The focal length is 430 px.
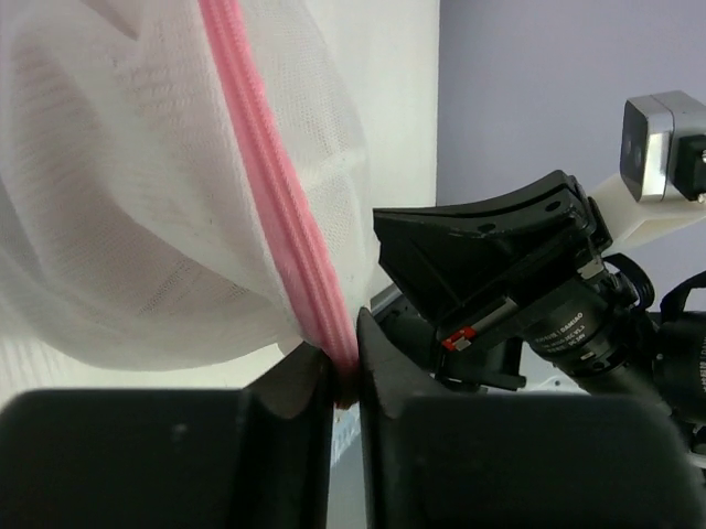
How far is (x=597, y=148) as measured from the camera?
2.074ft

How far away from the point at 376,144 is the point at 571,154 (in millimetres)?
364

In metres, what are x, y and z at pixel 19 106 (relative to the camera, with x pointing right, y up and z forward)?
(-0.103, 0.050, 0.132)

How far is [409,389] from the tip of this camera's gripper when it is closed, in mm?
70

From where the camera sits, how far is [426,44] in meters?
0.561

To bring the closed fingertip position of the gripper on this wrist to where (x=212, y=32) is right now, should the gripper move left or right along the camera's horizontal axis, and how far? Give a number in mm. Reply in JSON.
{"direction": "left", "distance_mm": 26}

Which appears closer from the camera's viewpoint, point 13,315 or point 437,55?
point 13,315

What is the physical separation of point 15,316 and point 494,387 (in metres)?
0.386

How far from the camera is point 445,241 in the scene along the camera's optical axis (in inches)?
9.33

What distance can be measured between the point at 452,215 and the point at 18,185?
0.196 m

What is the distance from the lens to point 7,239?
15.8 cm

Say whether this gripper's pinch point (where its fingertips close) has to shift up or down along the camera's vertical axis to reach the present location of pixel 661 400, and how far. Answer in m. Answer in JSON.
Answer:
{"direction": "down", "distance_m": 0.053}

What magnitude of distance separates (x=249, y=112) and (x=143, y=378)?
0.614 feet

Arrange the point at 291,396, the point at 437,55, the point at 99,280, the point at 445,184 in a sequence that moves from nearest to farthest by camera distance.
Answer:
1. the point at 291,396
2. the point at 99,280
3. the point at 437,55
4. the point at 445,184

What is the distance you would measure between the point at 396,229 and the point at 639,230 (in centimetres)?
11.8

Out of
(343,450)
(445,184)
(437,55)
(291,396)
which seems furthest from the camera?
(445,184)

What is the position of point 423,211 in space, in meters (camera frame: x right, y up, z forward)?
(0.040, 0.032, 0.251)

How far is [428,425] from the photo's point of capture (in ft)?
0.121

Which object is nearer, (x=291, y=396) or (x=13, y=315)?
(x=291, y=396)

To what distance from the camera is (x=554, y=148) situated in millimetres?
658

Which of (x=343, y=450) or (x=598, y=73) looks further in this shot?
(x=598, y=73)

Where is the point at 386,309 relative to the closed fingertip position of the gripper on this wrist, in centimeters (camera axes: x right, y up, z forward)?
(4.1, -3.1, 35.5)

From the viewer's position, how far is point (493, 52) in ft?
2.168

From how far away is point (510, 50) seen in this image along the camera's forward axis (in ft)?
2.134

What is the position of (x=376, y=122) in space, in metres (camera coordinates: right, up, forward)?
(0.024, 0.150, 0.451)

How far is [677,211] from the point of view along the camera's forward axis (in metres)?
0.190

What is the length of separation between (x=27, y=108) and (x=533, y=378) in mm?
438
